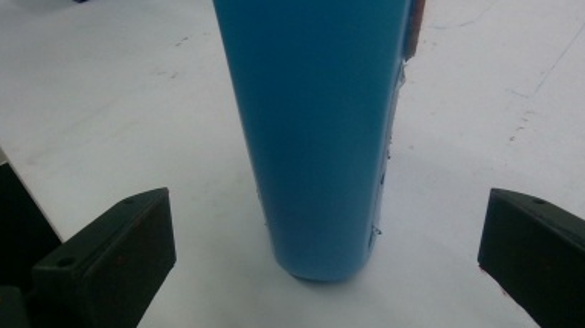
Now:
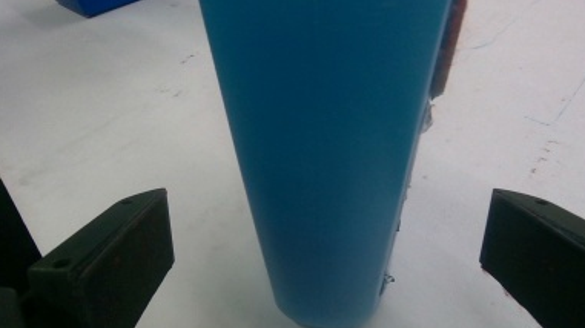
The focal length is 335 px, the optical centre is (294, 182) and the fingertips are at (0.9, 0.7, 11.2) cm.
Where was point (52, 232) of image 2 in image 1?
[62, 208]
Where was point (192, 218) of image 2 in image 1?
[194, 190]
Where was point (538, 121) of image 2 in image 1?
[518, 94]
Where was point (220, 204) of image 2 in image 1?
[220, 177]
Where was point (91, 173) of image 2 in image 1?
[95, 153]
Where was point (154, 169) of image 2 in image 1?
[155, 147]
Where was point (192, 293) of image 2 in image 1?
[198, 256]
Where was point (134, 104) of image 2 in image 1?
[132, 87]
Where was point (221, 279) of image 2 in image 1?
[224, 243]
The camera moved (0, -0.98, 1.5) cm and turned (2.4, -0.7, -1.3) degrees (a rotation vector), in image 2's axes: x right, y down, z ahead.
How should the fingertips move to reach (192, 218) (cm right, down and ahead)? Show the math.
Match in image 1: (194, 190)
Lens distortion: small
With the camera's turn undone = (194, 190) rotated by (-2.4, 0.7, 1.3) degrees = (198, 202)
Shift in y = 202 - 218 = -16 px
Pixels from centre = 202 - 182 = 20 px
Depth = (focal length · move down - pixels from centre · move ahead) / shift = (335 · (-0.98) - 20 · 1.5) / (-16) = (-328.3 - 30) / (-16) = -358.3 / (-16) = 22.4 cm
Right of the camera = (x - centre x) · depth / focal length = (192 - 294) · 22.4 / 335 = -6.8 cm
Down from the camera = (y - centre y) · depth / focal length = (218 - 182) · 22.4 / 335 = 2.4 cm
From the fingertips = (right, down, depth) - fingertips = (-6.8, 2.4, 22.4) - (0.9, 0.7, 11.2) = (-7.7, 1.7, 11.2) cm
Would the fingertips close on that exact spot? no
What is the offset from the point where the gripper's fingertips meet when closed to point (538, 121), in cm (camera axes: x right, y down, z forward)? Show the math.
Match in image 1: (518, 94)
Lens distortion: small
With the camera's turn undone = (518, 94) rotated by (-2.4, 0.7, 1.3) degrees = (524, 113)
Shift in x = 524 - 538 = -14 px
Pixels from centre = 524 - 294 = 230 px
Depth = (focal length · move right - pixels from centre · move ahead) / shift = (335 · 0 - 230 · 1.5) / (-14) = (0 - 345) / (-14) = -345 / (-14) = 24.6 cm
Right of the camera ≈ 18.1 cm
Down from the camera ≈ -4.5 cm
From the fingertips = (right, down, depth) - fingertips = (18.1, -4.5, 24.6) - (0.9, 0.7, 11.2) = (17.2, -5.2, 13.4) cm
Would the fingertips close on that exact spot? no
